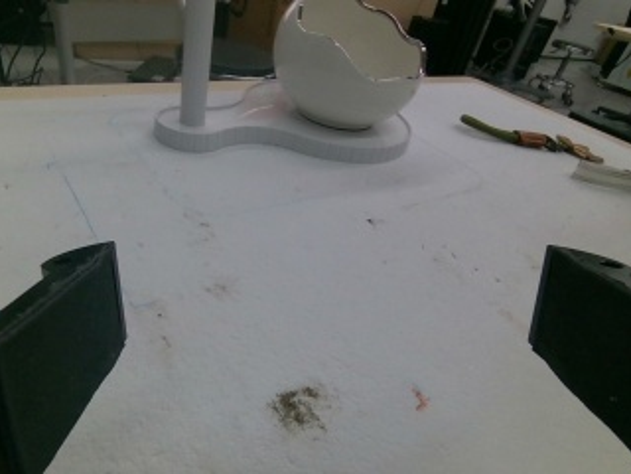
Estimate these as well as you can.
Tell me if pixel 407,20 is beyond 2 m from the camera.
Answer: Yep.
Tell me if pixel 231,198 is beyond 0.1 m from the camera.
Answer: Yep.
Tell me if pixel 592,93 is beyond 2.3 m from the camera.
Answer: Yep.
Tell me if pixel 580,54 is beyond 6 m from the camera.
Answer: Nope.
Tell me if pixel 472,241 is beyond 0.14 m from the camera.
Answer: Yep.
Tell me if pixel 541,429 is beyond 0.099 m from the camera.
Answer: Yep.
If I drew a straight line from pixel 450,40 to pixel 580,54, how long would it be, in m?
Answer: 3.13
